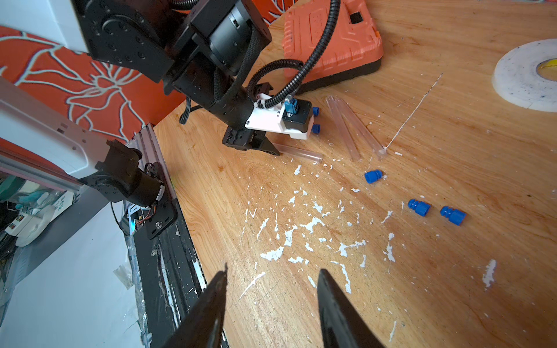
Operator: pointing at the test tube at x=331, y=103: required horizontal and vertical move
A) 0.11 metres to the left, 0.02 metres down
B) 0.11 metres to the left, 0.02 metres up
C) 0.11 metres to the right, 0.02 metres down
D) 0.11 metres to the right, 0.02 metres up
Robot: D
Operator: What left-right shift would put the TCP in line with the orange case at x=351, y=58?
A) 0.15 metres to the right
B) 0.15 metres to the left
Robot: A
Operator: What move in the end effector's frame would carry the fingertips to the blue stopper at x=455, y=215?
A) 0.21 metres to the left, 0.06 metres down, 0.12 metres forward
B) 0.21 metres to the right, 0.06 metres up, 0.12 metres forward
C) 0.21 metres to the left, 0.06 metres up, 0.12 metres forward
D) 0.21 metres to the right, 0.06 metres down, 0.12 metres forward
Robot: D
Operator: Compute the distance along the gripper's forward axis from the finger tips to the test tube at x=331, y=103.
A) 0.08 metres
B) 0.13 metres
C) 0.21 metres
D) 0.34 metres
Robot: D
